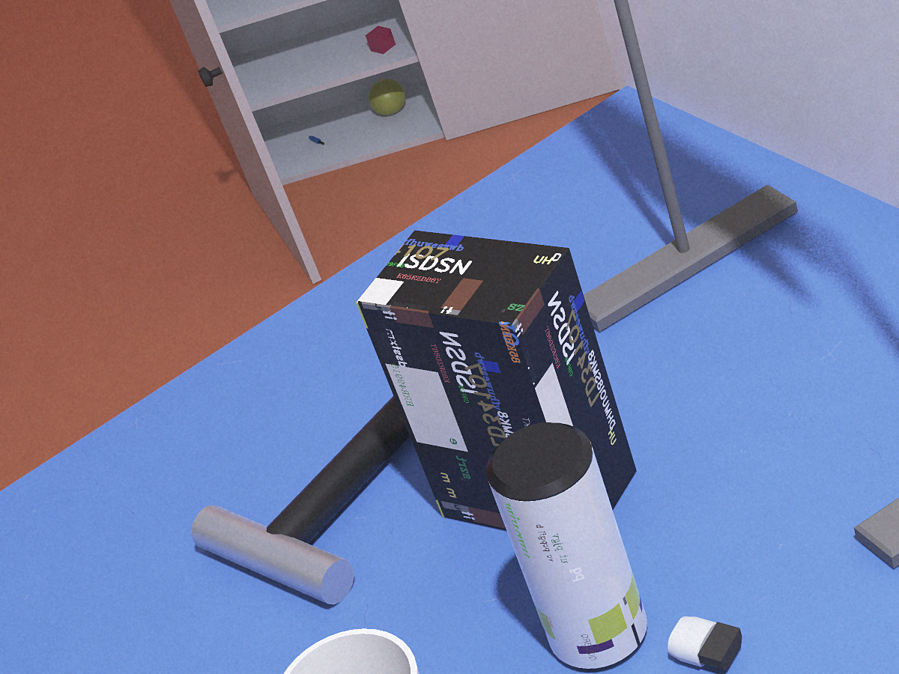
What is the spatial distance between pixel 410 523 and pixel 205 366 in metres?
0.25

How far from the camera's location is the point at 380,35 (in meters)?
2.75

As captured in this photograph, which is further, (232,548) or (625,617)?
(232,548)

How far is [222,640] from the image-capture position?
3.336 feet

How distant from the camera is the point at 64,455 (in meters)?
1.19

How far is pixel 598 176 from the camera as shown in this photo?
126.9cm

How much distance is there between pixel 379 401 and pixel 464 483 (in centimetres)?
15.1

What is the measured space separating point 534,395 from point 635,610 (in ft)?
0.40

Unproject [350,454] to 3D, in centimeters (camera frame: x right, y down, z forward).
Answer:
(-6.0, 7.1, 107.1)

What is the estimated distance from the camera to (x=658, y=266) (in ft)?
3.77

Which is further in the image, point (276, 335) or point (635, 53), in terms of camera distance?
point (276, 335)

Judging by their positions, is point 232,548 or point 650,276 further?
point 650,276

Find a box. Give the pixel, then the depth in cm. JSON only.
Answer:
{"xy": [489, 360], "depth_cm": 92.0}

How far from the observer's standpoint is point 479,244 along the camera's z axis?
0.95 m

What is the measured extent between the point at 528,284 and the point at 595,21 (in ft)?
6.08

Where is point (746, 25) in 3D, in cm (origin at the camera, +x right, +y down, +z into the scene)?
(19.6, -20.5, 117.2)

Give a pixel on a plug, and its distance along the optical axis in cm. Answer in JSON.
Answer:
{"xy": [704, 642], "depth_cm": 89.8}

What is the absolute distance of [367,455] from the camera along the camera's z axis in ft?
3.52

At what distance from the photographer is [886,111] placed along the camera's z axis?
109.7 centimetres
